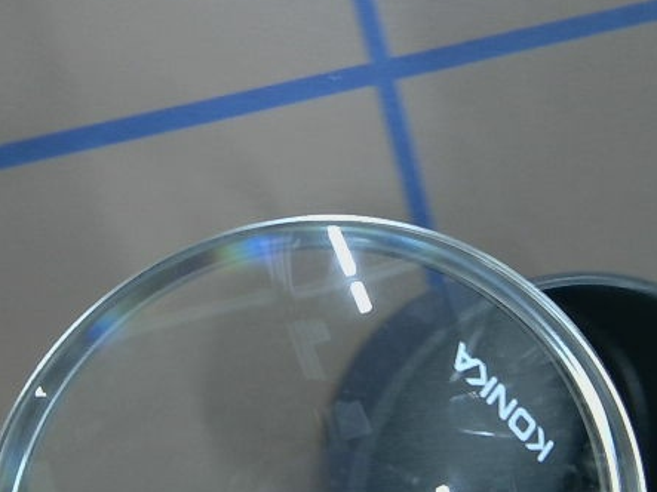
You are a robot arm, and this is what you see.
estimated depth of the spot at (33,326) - 29.1 centimeters
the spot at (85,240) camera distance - 29.4 centimeters
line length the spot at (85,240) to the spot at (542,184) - 21.0 centimeters
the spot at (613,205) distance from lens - 33.4 centimeters
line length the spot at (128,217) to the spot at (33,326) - 6.2 centimeters
